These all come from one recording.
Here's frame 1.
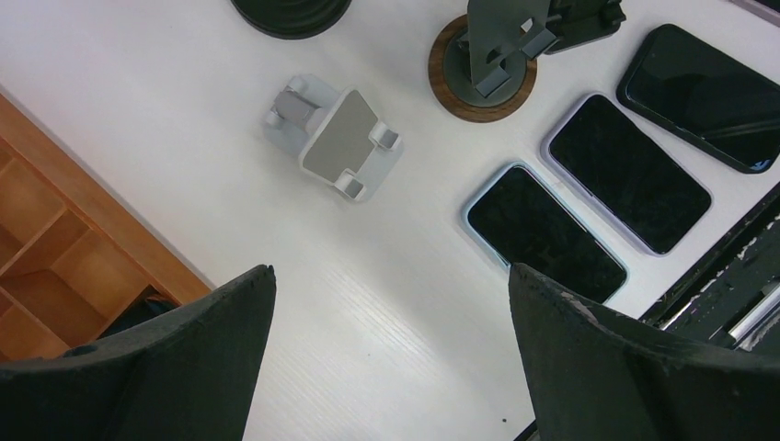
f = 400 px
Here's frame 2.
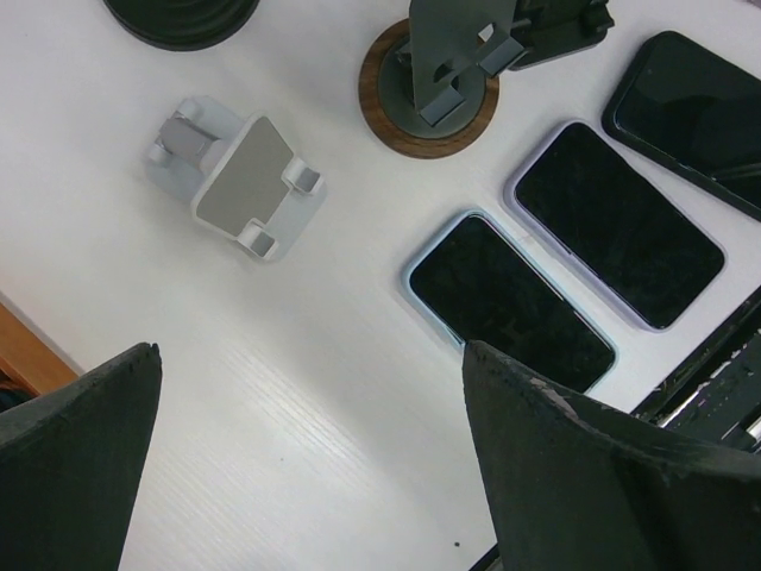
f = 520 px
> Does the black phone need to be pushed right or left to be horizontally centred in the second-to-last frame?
left
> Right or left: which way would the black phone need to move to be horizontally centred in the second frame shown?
left
